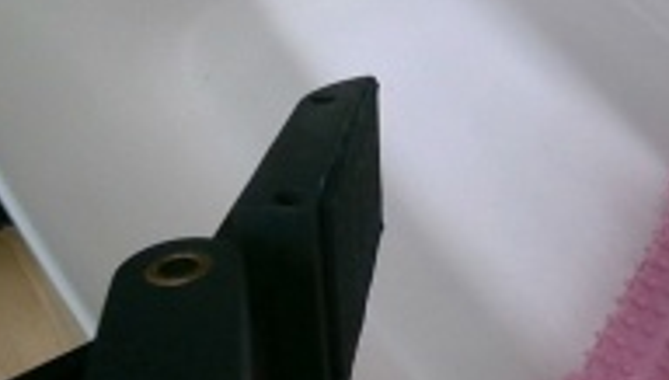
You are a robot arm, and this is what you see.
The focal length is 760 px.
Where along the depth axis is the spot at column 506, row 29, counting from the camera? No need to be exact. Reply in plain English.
The spot at column 506, row 29 is at a depth of 28 cm.
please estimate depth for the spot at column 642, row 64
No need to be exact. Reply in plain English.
From the look of it, the spot at column 642, row 64 is 26 cm from the camera.
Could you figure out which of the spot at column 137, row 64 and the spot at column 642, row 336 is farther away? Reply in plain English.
Looking at the spot at column 137, row 64 and the spot at column 642, row 336, the one further back is the spot at column 137, row 64.
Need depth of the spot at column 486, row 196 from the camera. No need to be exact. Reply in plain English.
The range from the camera to the spot at column 486, row 196 is 27 cm.
